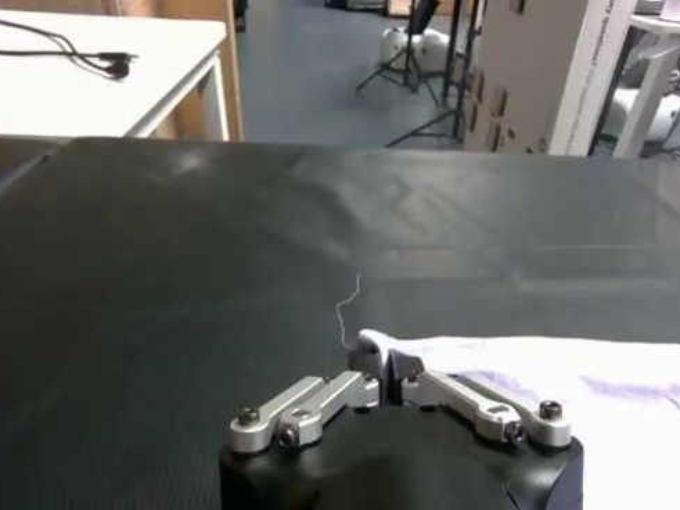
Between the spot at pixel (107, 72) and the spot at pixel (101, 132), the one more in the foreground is the spot at pixel (101, 132).
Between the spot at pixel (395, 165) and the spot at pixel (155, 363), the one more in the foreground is the spot at pixel (155, 363).
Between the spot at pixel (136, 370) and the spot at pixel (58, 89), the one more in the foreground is the spot at pixel (136, 370).
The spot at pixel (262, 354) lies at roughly 9 in from the camera.
